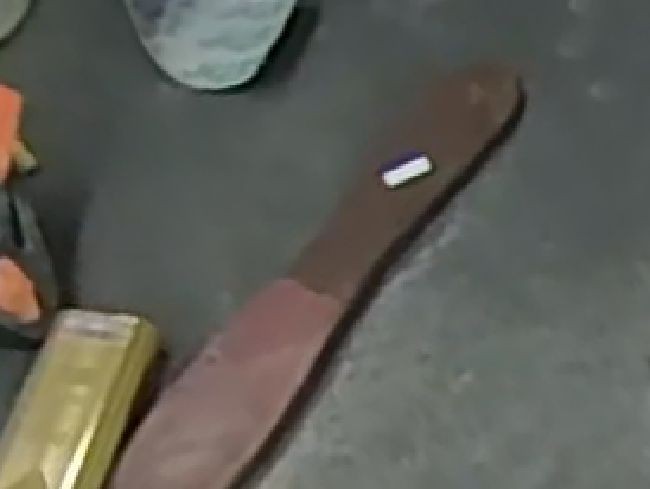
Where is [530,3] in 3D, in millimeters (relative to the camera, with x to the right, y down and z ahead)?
(82, -96, 673)

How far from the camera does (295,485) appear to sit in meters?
0.536

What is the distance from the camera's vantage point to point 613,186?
0.600 metres

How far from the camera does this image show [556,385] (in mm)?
550

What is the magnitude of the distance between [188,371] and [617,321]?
146mm

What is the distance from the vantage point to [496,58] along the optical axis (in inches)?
25.44

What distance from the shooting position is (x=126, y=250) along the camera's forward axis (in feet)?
1.974

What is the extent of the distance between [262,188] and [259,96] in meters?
0.041

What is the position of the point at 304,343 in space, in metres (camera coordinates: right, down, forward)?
(-0.007, 0.033, 0.558)

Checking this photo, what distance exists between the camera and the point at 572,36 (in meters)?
0.654

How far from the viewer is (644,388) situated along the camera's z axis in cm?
54.5

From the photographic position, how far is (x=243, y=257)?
0.598 meters

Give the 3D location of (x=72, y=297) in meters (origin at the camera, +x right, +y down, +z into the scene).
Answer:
(-0.088, 0.019, 0.586)

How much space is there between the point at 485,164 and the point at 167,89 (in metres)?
0.131

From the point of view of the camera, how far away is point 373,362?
1.852ft
